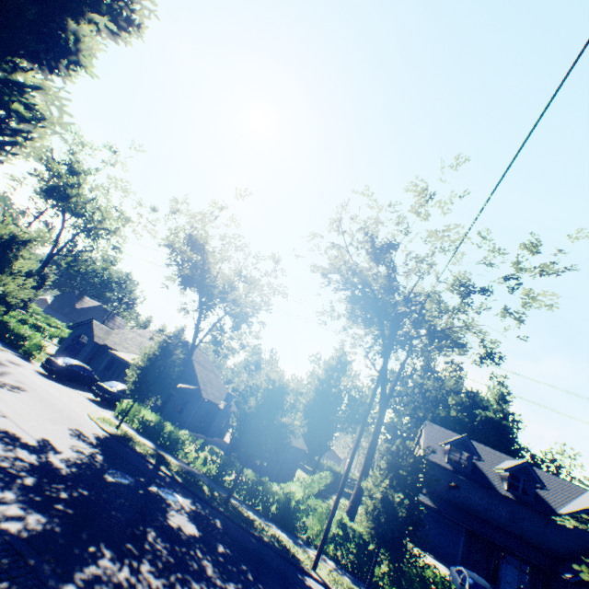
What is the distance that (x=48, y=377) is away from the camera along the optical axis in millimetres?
21172

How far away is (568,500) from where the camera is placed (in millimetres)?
26922

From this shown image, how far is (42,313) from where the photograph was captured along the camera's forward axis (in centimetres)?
7200

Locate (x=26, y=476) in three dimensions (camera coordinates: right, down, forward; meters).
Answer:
(-7.77, 5.27, 8.53)

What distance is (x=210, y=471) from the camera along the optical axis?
57.6 ft

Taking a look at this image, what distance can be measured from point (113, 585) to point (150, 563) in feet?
4.86

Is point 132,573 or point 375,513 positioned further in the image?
point 375,513

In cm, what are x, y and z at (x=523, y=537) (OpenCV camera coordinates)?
(1903, 2017, 2450)

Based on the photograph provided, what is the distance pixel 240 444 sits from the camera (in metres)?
15.8

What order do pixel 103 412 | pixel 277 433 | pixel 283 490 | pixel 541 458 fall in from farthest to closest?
pixel 541 458 > pixel 103 412 > pixel 283 490 > pixel 277 433

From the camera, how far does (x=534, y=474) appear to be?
26.1 meters

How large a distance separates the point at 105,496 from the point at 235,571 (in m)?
4.84

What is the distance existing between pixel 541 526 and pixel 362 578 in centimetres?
2078

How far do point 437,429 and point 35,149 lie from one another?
39.2 metres

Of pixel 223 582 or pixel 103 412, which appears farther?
pixel 103 412

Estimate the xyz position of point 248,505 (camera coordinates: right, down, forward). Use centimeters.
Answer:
(-253, 1151, 1605)

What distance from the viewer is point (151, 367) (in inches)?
730

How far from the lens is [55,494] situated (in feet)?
27.6

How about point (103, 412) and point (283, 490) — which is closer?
point (283, 490)

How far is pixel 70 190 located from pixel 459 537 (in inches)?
2059

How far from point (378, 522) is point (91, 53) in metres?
18.8

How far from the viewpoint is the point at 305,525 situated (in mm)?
15398

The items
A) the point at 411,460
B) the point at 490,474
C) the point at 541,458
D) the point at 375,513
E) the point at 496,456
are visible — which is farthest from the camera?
the point at 541,458
